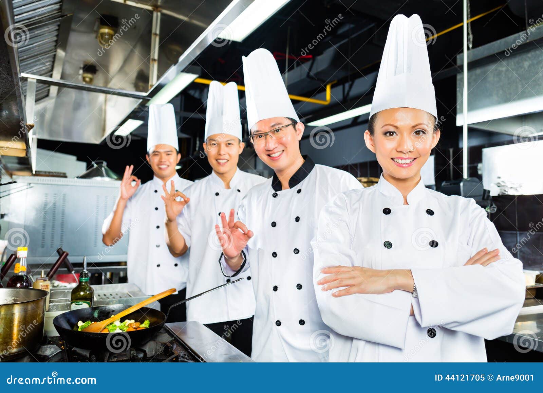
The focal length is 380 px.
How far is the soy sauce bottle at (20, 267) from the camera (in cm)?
164.2
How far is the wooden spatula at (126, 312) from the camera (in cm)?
141.1
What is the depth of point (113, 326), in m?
1.346
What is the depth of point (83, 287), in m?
1.771
